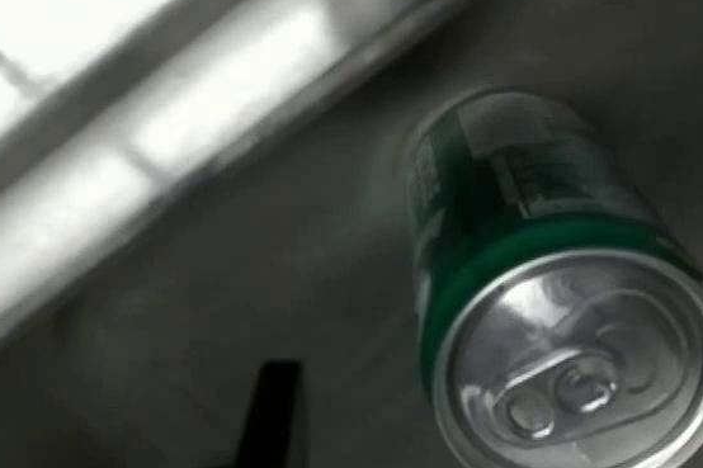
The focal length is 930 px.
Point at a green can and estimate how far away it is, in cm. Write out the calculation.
Position in the image: (571, 330)
Edges: (419, 354), (675, 239)
Size in pixels = sqrt((675 - 419)^2 + (354 - 239)^2) = 281 px
Real size ≈ 4.9 cm
Distance = focal length * real size / size in pixels = 930 * 4.9 / 281 = 16.2 cm
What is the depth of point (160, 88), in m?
0.125
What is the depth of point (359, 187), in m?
0.253
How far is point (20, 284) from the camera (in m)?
0.139
